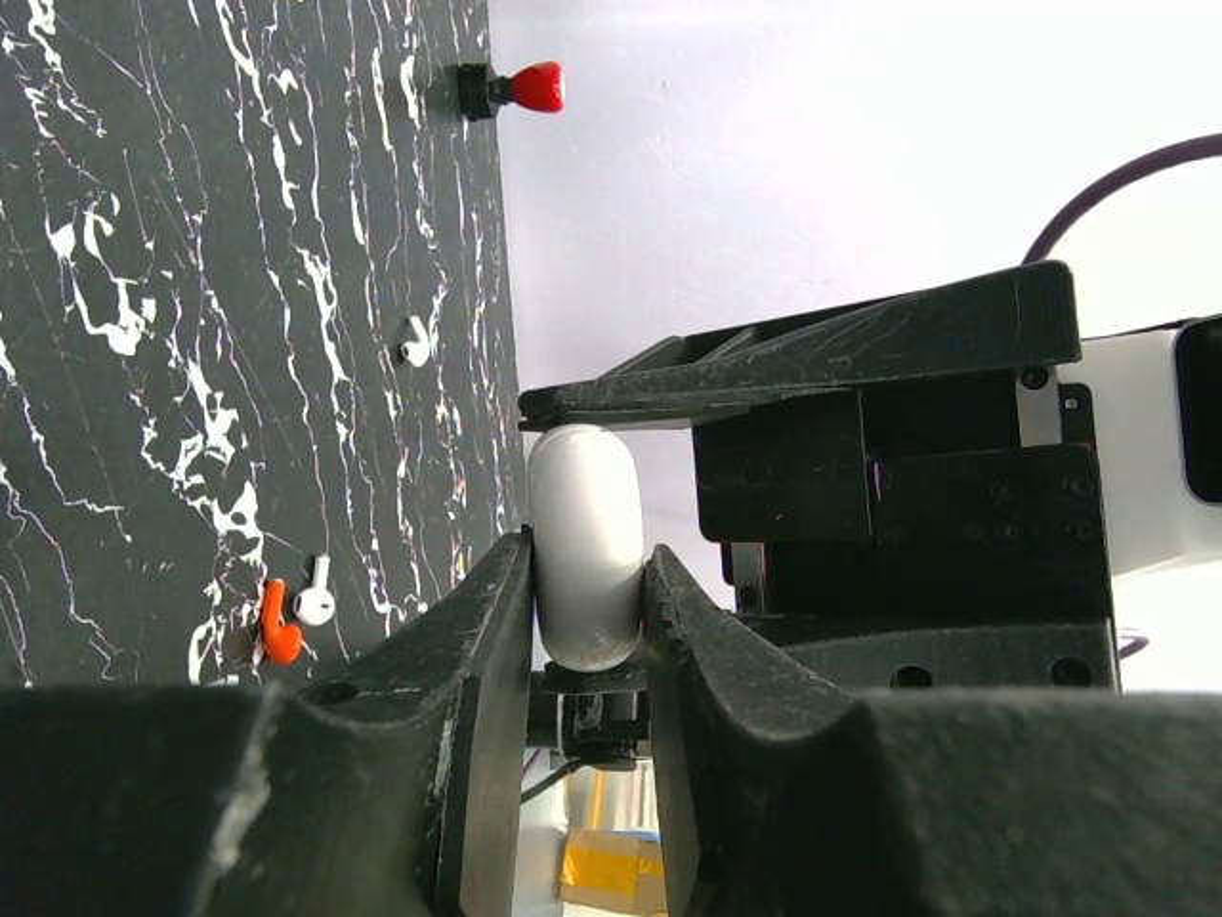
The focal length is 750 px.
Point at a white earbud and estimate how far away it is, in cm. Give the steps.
Pixel: (316, 602)
Endpoints: (315, 562), (315, 625)
Size in the image = 625 − 562 = 63 px
Actual size ≈ 2.8 cm
Depth = focal length × actual size ÷ size in the image = 750 × 2.8 ÷ 63 = 33.3 cm
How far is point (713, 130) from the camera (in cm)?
69.7
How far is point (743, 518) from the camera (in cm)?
21.4
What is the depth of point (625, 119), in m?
0.700
